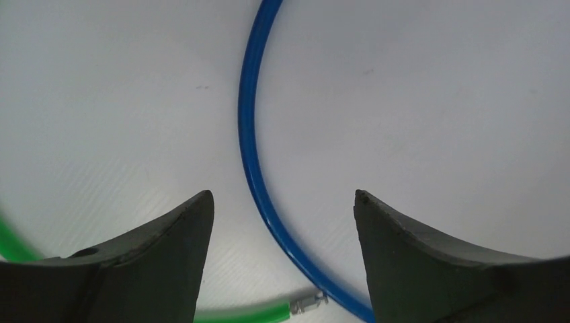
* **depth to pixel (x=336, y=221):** 0.231 m.
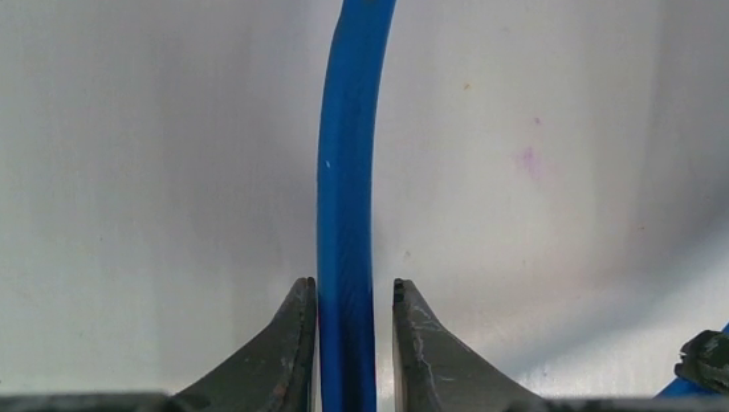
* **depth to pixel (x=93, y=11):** 0.141 m.
